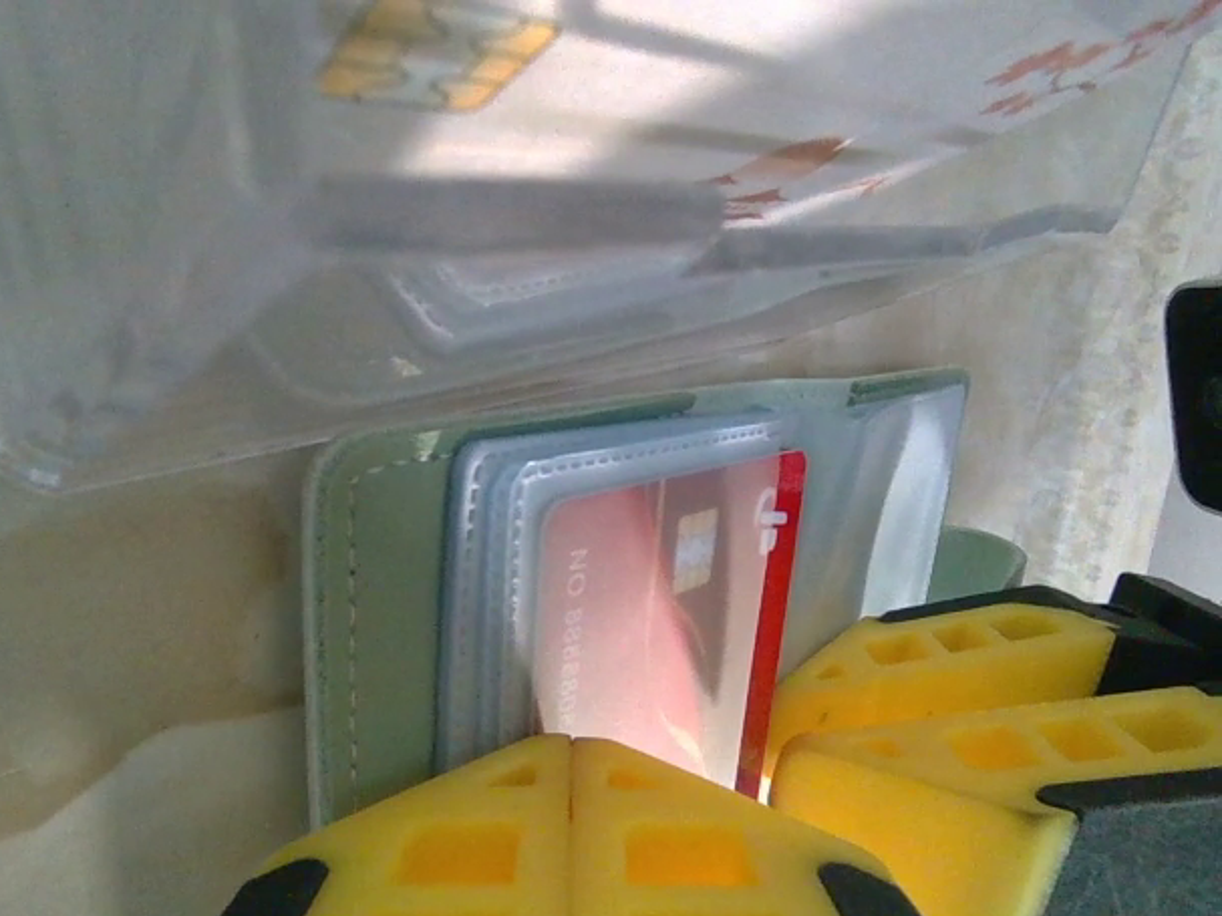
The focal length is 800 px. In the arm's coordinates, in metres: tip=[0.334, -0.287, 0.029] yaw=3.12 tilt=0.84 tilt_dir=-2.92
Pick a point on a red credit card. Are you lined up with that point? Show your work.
Red credit card: at (665, 574)
Spot straight below the gripper: (495, 734)
Offset right in the image ≈ 0.017 m
Offset up in the image ≈ 0.020 m
Image right, in the arm's axes = (cos(yaw), sin(yaw)) = (cos(3.12), sin(3.12)) = (-1.000, 0.022)
Image up, in the arm's axes = (-sin(yaw), cos(yaw)) = (-0.022, -1.000)
Move = offset right · image right + offset up · image up = 0.017 · (-1.000, 0.022) + 0.020 · (-0.022, -1.000) = (-0.017, -0.020) m
New position = tip + move = (0.334, -0.287) + (-0.017, -0.020) = (0.317, -0.307) m
Length of the move = √((-0.017)² + (-0.020)²) = 0.026 m
Lined up (within 0.02 m)? 0.026 ≥ 0.02, so no
